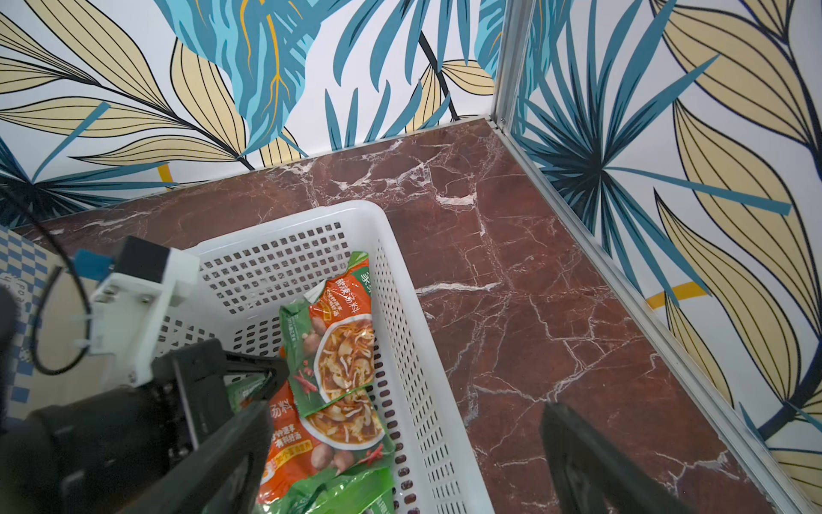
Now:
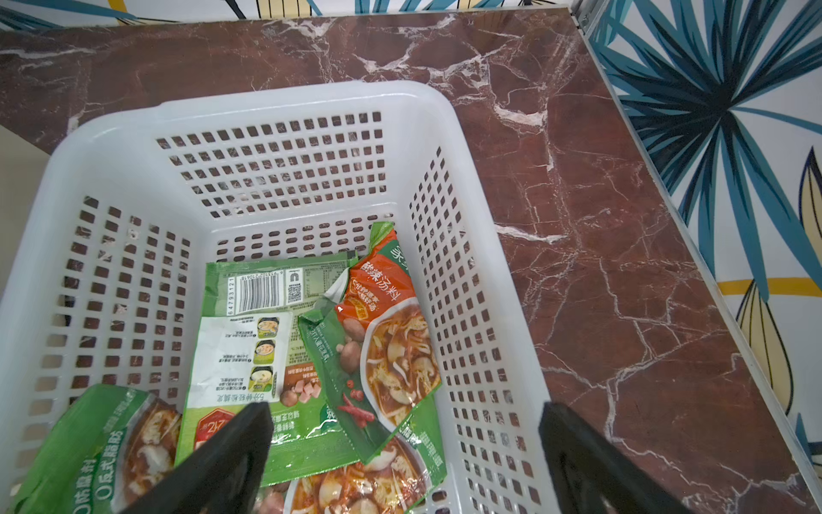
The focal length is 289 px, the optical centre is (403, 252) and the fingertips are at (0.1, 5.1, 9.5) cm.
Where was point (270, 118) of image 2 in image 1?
[267, 239]
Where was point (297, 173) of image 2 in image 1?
[289, 271]
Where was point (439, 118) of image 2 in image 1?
[376, 219]
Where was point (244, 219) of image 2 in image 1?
[253, 311]
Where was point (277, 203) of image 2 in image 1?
[276, 295]
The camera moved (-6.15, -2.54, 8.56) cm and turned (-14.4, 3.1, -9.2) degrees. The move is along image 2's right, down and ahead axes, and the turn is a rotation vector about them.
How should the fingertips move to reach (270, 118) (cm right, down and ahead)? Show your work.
Match in image 1: (267, 239)
Lens distortion: small
With the camera's turn undone = (267, 239) rotated by (14.4, -3.1, 9.2) degrees = (249, 137)
Shift in x = 249 - 270 = -21 px
Pixels from centre = 249 - 403 = -154 px
Depth = (focal length * move right - pixels from centre * move ahead) / shift = (289 * (-6.15) - (-154) * 8.56) / (-21) = (-1777.35 - (-1318.24)) / (-21) = -459.11 / (-21) = 21.9 cm
Right of the camera ≈ -10.1 cm
Down from the camera ≈ -9.5 cm
Offset = (right, down, depth) - fingertips = (-10.1, -9.5, 21.9) - (0.1, 5.1, 9.5) = (-10.2, -14.6, 12.4) cm
Would closing now pinch that exact spot? no
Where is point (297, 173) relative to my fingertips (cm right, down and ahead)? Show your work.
Match in image 1: (289, 271)
Lens distortion: small
With the camera's turn undone = (289, 271) rotated by (14.4, -3.1, 9.2) degrees = (272, 177)
Shift in x = 272 - 297 = -25 px
Pixels from centre = 272 - 403 = -131 px
Depth = (focal length * move right - pixels from centre * move ahead) / shift = (289 * (-6.15) - (-131) * 8.56) / (-25) = (-1777.35 - (-1121.36)) / (-25) = -655.99 / (-25) = 26.2 cm
Right of the camera ≈ -9.6 cm
Down from the camera ≈ -6.7 cm
Offset = (right, down, depth) - fingertips = (-9.6, -6.7, 26.2) - (0.1, 5.1, 9.5) = (-9.7, -11.8, 16.7) cm
Would closing now pinch that exact spot? no
